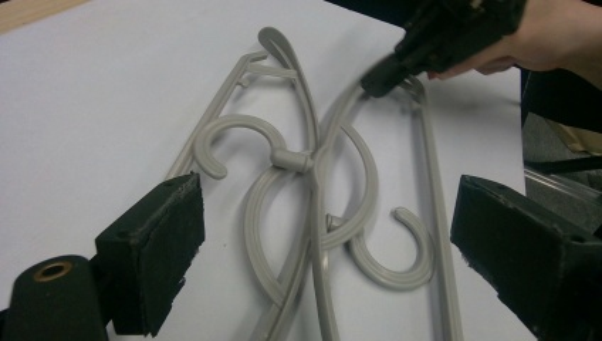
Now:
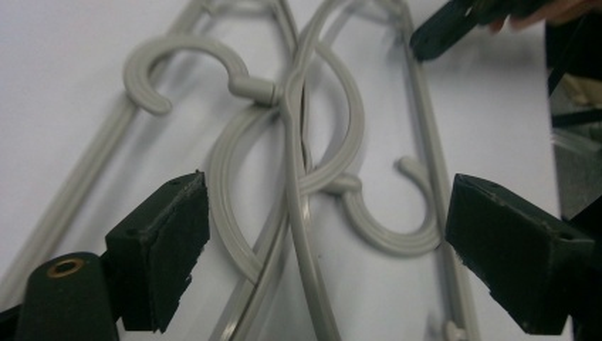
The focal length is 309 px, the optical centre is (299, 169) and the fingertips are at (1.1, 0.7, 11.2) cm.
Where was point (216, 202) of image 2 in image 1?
[250, 243]
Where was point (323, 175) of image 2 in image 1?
[341, 233]
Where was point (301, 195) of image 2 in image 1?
[322, 248]
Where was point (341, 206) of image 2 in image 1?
[348, 249]
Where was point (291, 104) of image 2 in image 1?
[319, 174]
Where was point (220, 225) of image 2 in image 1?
[254, 261]
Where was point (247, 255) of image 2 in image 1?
[274, 284]
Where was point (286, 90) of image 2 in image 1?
[315, 162]
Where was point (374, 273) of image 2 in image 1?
[375, 304]
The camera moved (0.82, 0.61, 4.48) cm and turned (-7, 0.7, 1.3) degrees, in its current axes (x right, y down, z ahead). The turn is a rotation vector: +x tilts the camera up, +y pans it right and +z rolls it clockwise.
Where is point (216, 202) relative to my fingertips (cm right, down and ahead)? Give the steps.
In image 1: (250, 243)
Lens distortion: small
With the camera's turn undone = (250, 243) rotated by (7, -0.7, -1.3) degrees = (248, 205)
Disparity in x = 248 - 216 = 32 px
Pixels from centre = 248 - 299 = -51 px
Depth = (focal length · move right - pixels from centre · move ahead) / disparity = (309 · 0.82 - (-51) · 4.48) / 32 = (253.38 - (-228.48)) / 32 = 481.86 / 32 = 15.1 cm
Right of the camera = (x - centre x) · depth / focal length = (216 - 299) · 15.1 / 309 = -4.1 cm
Down from the camera = (y - centre y) · depth / focal length = (202 - 169) · 15.1 / 309 = 1.6 cm
Offset = (right, down, depth) - fingertips = (-4.1, 1.6, 15.1) - (1.1, 0.7, 11.2) = (-5.2, 0.9, 3.9) cm
Between the fingers? no
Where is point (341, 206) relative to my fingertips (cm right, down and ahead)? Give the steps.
In image 1: (348, 249)
Lens distortion: small
With the camera's turn undone = (348, 249) rotated by (7, -0.7, -1.3) degrees = (344, 209)
Disparity in x = 344 - 341 = 3 px, too small to triangulate
Depth by eye ≈ 17.1 cm
Right of the camera = (x - centre x) · depth / focal length = (341 - 299) · 17.1 / 309 = 2.3 cm
Down from the camera = (y - centre y) · depth / focal length = (206 - 169) · 17.1 / 309 = 2.0 cm
Offset = (right, down, depth) - fingertips = (2.3, 2.0, 17.1) - (1.1, 0.7, 11.2) = (1.2, 1.3, 5.9) cm
Between the fingers? no
